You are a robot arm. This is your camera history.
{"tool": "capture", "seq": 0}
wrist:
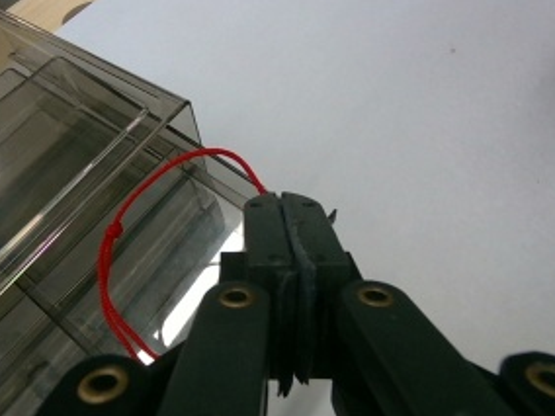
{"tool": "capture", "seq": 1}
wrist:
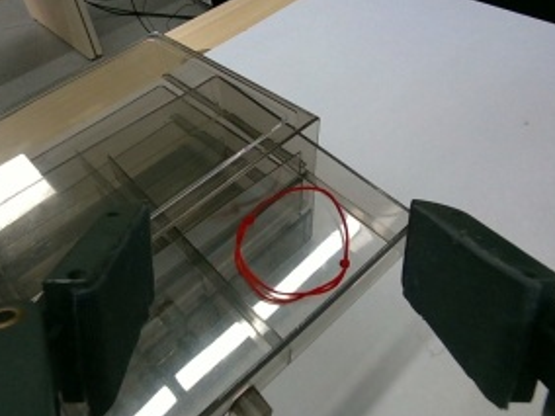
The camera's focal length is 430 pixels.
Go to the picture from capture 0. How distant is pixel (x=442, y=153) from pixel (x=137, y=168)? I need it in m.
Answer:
about 0.194 m
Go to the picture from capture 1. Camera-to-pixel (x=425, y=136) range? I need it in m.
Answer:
about 0.350 m
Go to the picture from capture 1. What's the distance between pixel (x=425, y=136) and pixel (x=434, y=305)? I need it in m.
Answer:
about 0.283 m
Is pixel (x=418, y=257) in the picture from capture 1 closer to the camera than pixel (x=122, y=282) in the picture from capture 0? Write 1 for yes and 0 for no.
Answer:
1
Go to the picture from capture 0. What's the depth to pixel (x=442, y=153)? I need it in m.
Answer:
about 0.268 m
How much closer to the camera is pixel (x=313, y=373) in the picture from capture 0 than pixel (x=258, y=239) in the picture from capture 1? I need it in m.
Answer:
0.149 m
